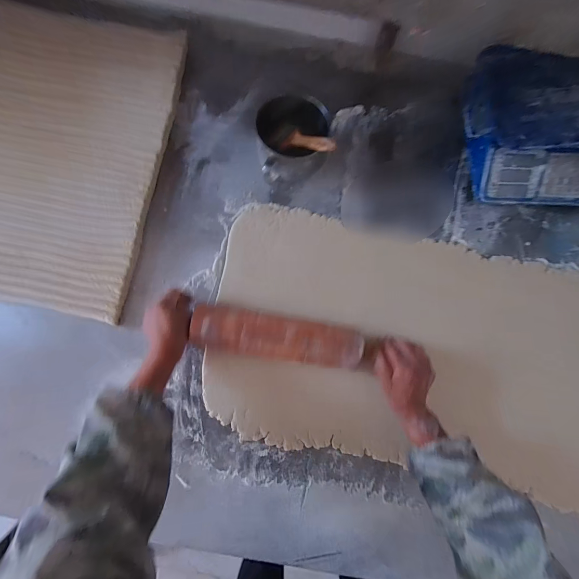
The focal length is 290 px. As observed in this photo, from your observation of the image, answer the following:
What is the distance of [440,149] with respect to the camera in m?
0.697

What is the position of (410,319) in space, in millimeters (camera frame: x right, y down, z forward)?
(247, 62, 595)

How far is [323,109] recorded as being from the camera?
0.559 metres

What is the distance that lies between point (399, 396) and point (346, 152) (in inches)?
20.11

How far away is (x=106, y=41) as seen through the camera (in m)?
0.592

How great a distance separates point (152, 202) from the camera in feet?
1.936

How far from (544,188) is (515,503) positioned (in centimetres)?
57.3

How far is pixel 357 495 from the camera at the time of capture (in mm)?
513

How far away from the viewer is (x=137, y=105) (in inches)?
23.67

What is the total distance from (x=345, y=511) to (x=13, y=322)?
27.17 inches

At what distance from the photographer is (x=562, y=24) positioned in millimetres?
357

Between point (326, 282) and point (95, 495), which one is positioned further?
point (326, 282)

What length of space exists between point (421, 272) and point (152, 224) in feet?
1.805

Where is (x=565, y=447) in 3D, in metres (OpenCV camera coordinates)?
(0.566, 0.323, 0.596)

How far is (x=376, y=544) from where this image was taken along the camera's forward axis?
1.651ft

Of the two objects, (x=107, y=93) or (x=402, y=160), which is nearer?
(x=107, y=93)

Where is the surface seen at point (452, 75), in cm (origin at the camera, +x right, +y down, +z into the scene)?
(37.3, -48.9, 66.6)

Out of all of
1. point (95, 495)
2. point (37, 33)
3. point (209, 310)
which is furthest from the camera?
point (37, 33)

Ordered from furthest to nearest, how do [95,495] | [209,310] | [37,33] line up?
1. [37,33]
2. [209,310]
3. [95,495]

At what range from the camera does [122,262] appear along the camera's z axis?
548 millimetres

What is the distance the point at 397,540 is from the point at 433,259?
0.511 meters

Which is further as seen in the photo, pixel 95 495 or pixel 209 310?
pixel 209 310

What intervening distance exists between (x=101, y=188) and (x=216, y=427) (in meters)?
0.496
